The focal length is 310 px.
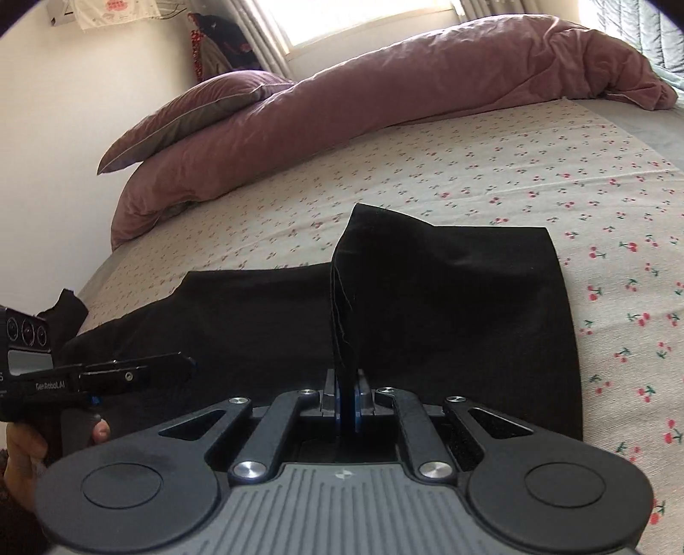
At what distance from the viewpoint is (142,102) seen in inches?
58.40

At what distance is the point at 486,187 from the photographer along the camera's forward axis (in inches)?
12.34

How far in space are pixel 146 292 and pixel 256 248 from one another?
25.7cm

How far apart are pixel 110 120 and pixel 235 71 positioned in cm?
103.9

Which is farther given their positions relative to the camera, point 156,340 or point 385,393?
point 156,340

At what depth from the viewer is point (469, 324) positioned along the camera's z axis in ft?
0.530

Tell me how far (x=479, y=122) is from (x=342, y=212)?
35.9cm

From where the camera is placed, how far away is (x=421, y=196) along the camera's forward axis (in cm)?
34.4

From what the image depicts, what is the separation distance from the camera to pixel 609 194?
0.226 m

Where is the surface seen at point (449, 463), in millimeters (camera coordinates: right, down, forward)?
(21, 33, 57)

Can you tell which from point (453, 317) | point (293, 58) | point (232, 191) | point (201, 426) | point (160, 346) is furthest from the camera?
point (293, 58)

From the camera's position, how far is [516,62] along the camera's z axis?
17.59 inches

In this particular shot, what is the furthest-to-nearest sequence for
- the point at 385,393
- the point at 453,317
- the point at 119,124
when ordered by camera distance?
the point at 119,124
the point at 453,317
the point at 385,393

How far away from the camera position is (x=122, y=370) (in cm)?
14.0

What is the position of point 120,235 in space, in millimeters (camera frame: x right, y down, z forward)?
(-760, -221, 861)

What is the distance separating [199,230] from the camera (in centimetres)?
60.0

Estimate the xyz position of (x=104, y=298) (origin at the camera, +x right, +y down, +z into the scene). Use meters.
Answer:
(-0.576, -0.007, 0.602)

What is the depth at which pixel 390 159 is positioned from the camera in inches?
18.48

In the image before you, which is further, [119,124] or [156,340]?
[119,124]

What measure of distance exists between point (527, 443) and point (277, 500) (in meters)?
0.055

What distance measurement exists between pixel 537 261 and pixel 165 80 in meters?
2.586

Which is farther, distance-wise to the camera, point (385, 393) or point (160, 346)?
point (160, 346)

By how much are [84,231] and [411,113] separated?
63.67 inches
